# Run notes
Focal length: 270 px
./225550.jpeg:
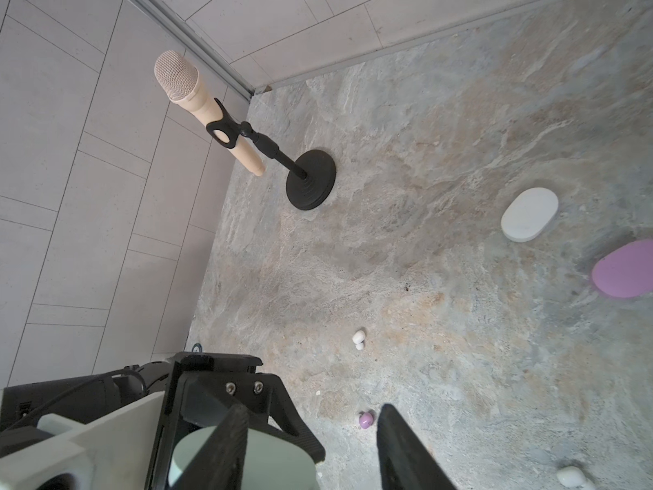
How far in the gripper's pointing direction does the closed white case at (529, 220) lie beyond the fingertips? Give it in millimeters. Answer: 235
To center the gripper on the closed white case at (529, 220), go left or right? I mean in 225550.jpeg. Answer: right
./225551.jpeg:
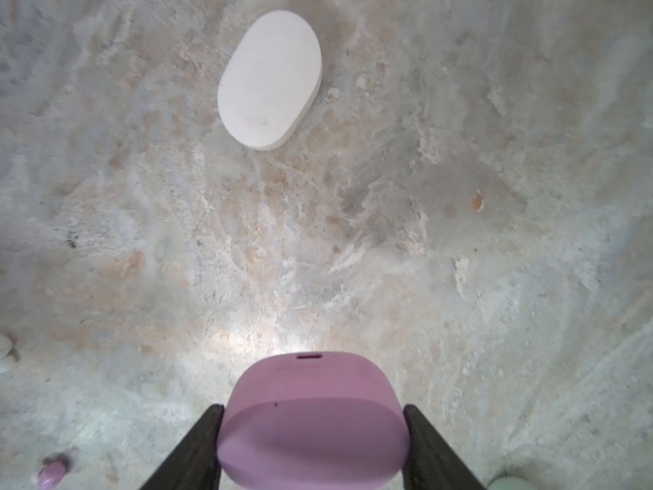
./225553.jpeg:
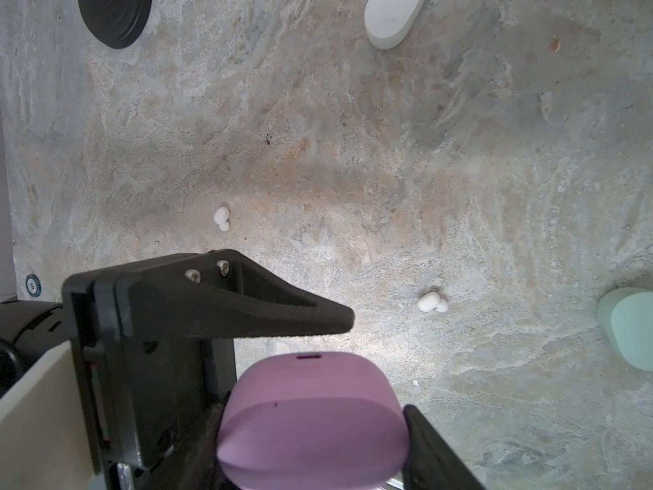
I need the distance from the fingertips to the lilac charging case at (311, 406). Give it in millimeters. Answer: 22
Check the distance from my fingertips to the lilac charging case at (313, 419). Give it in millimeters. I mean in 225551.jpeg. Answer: 22
